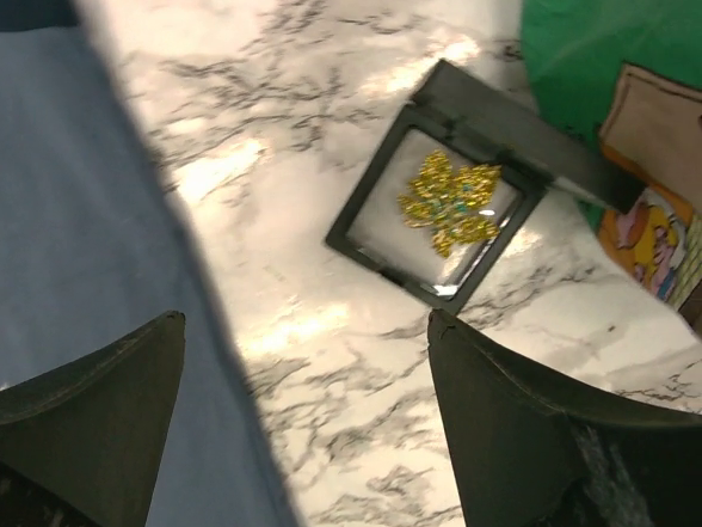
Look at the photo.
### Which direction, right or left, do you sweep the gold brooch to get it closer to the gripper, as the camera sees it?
Left.

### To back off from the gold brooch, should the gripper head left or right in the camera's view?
Left.

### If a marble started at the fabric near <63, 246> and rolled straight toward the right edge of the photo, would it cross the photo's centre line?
Yes.

